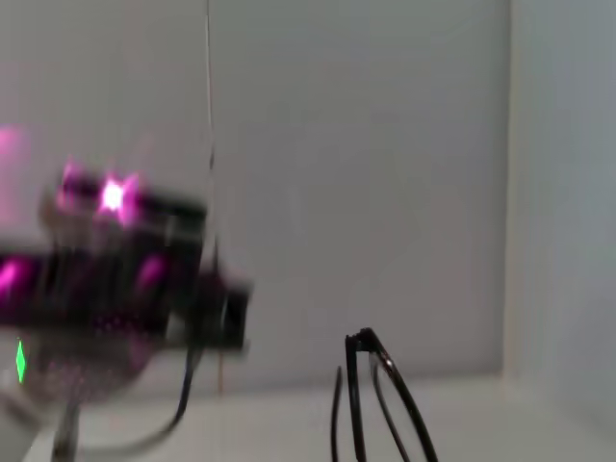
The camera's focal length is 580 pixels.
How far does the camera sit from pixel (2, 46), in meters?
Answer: 0.668
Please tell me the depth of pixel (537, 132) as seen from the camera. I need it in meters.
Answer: 0.725
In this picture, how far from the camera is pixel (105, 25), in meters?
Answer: 0.683
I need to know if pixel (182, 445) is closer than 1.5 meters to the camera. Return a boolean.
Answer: true
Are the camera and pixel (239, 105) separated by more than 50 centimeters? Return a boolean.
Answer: true
